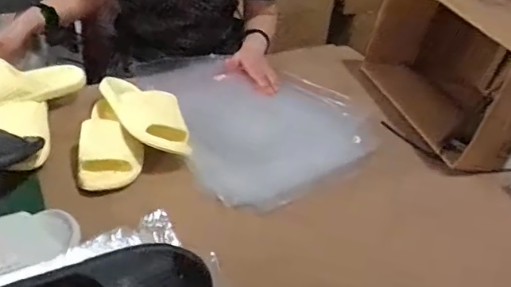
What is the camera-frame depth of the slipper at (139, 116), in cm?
89.6
